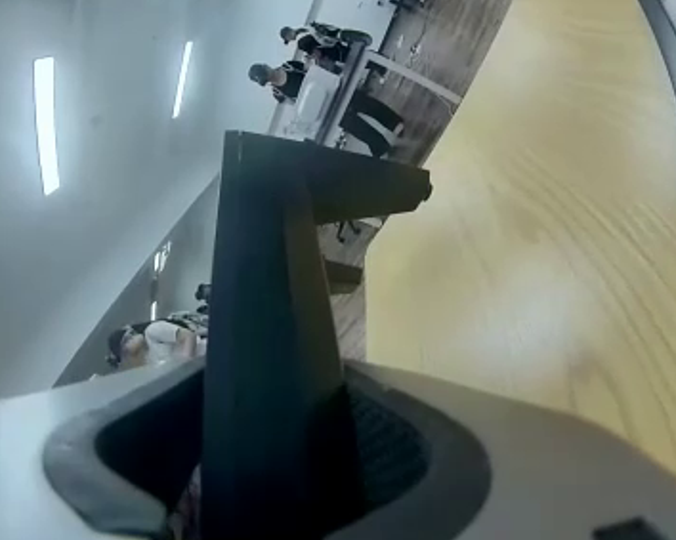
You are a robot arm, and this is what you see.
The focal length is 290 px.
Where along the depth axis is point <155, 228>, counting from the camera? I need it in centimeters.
About 394cm.

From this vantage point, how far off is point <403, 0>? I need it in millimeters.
3091mm from the camera.

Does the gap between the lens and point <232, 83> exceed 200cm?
Yep.

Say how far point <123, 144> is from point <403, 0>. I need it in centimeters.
448cm or so.

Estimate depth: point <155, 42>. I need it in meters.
Point <155, 42> sits about 2.58m away.

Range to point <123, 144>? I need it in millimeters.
The depth is 2931mm.

